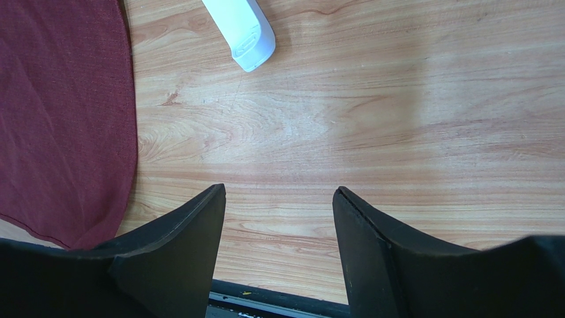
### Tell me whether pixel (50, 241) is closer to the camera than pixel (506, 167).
No.

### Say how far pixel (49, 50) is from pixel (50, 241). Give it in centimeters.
30.9cm.

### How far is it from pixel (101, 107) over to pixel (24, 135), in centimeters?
17.1cm.

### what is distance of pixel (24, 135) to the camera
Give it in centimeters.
38.3cm.

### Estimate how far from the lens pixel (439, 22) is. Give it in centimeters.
17.2cm.

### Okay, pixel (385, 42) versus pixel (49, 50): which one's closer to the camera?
Pixel (385, 42).

